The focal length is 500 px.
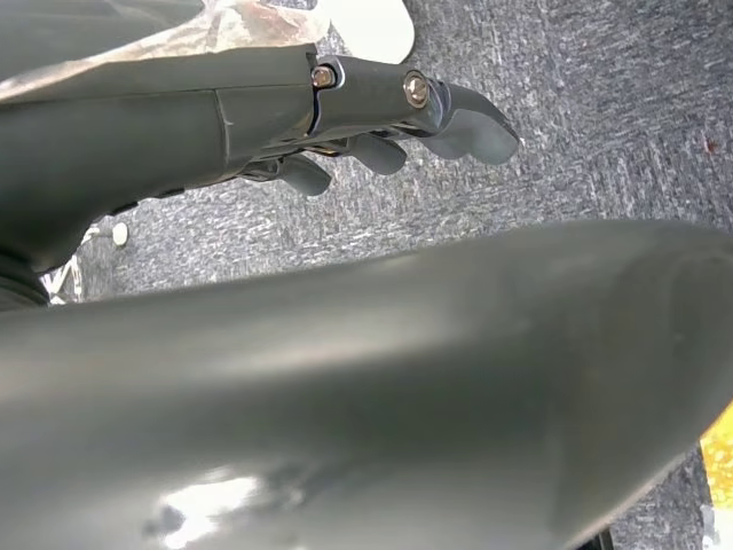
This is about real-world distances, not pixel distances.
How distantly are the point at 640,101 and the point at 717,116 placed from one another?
71 millimetres

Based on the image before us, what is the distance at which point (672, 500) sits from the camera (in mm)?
471

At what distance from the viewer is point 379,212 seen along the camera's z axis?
670 mm

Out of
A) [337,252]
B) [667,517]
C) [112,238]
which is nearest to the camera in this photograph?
[667,517]

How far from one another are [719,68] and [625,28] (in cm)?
10.2

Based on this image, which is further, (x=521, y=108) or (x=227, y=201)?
(x=227, y=201)

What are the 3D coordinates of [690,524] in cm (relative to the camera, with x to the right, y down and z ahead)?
(30.7, 23.7, 46.3)

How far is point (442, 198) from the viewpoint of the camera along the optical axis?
622 mm

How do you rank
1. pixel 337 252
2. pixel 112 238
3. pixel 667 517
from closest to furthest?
pixel 667 517, pixel 337 252, pixel 112 238

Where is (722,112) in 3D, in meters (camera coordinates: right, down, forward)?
(0.345, -0.157, 0.470)

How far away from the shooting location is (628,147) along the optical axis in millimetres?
511

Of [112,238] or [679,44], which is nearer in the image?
[679,44]

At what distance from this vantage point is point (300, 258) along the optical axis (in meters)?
0.734

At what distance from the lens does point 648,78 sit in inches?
19.84

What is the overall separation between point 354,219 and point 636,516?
0.472m

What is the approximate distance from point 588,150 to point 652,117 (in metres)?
0.067

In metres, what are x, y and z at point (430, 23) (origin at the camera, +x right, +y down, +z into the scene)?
(0.083, -0.328, 0.638)

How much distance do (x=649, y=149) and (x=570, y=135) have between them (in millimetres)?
81

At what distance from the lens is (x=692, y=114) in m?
0.482

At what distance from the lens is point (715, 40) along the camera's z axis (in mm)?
476

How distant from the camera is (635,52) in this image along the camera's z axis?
51.2 centimetres

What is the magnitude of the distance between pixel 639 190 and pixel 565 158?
0.277 feet

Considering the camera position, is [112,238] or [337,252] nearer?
[337,252]
